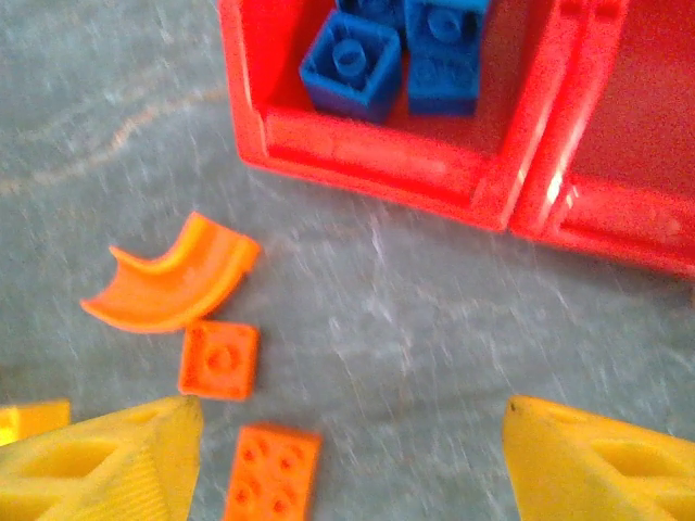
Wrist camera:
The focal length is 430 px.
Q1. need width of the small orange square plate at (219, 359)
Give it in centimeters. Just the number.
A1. 3.5

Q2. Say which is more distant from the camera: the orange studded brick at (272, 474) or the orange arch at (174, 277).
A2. orange arch

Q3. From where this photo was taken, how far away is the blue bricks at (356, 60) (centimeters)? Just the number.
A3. 18.0

